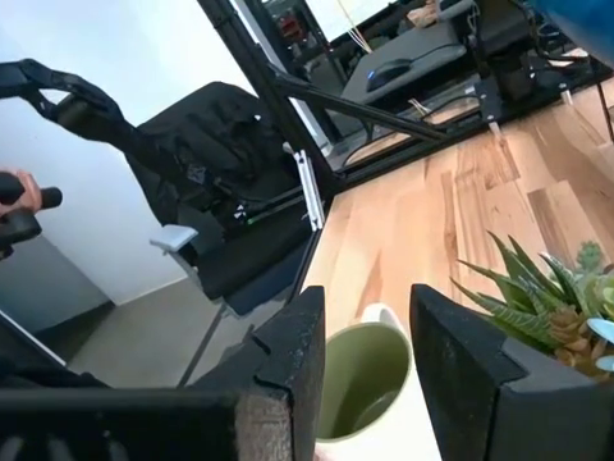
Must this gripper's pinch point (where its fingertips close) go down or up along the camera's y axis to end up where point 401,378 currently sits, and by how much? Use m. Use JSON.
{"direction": "down", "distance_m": 0.102}

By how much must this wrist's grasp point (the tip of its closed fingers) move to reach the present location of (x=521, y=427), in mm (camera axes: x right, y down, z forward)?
(12, 7, -55)

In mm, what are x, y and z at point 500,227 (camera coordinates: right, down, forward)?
(218, -4, 452)

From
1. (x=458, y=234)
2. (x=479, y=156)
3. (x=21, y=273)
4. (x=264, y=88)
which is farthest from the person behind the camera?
(x=21, y=273)

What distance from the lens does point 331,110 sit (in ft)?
2.49

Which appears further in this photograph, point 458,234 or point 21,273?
point 21,273

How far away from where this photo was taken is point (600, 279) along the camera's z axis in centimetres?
24.1

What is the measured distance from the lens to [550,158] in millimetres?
503

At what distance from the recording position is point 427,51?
1.06 metres

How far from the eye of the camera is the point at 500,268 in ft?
1.32

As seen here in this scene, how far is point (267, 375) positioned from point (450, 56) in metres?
1.04

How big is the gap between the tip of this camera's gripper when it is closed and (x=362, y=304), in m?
0.38

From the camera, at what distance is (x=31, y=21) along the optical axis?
2.46 meters

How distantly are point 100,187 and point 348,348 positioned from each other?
3111 millimetres

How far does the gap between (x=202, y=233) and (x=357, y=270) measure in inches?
40.73

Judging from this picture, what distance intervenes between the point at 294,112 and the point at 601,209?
51.6 cm

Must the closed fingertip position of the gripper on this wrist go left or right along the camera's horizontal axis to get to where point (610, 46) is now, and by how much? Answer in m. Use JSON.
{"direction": "right", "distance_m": 0.109}

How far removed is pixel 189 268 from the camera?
1537mm

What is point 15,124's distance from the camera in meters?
2.82

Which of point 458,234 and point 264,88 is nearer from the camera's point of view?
point 458,234

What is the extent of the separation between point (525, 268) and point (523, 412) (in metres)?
0.21

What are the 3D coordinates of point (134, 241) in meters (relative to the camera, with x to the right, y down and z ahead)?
(-1.312, 0.084, 3.246)

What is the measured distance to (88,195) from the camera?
3061 millimetres

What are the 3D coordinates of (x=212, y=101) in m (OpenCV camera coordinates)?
(-0.380, -0.523, 1.711)

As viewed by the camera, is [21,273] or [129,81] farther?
[21,273]

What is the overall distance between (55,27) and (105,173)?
0.92 metres

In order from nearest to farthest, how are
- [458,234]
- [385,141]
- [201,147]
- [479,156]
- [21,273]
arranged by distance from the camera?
1. [458,234]
2. [479,156]
3. [385,141]
4. [201,147]
5. [21,273]
